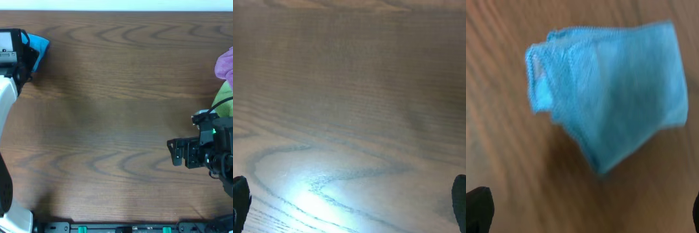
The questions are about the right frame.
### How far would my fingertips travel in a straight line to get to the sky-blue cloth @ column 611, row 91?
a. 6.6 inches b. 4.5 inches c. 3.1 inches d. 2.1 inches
b

